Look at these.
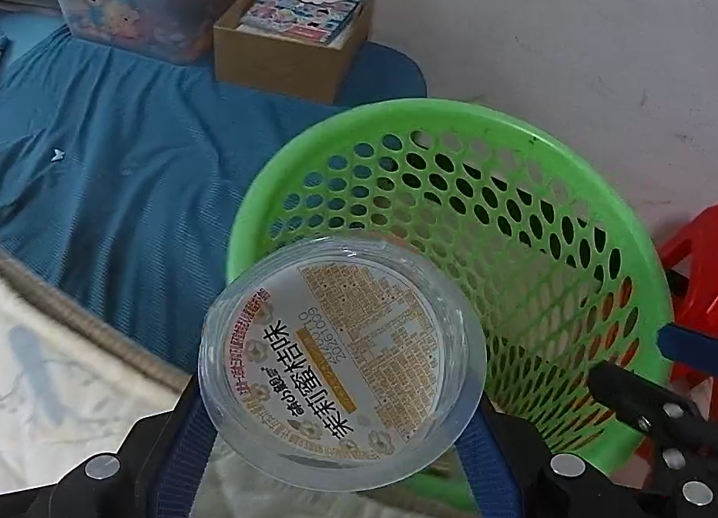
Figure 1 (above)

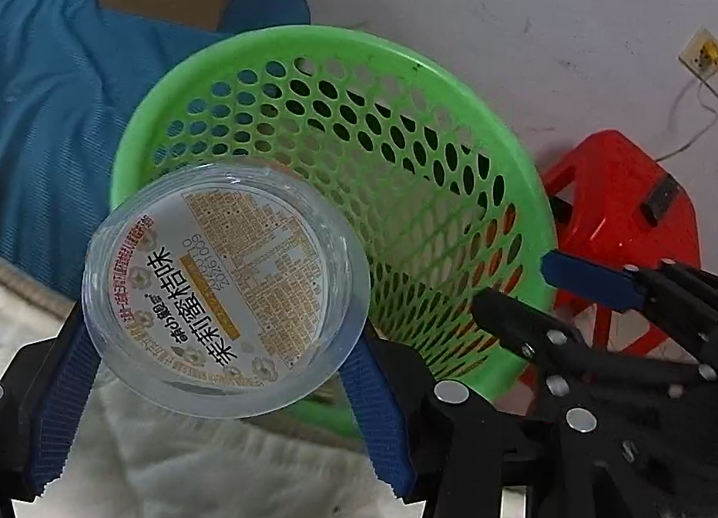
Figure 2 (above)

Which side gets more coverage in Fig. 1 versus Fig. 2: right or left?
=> left
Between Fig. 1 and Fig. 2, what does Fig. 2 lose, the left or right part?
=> left
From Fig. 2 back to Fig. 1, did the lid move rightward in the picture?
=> yes
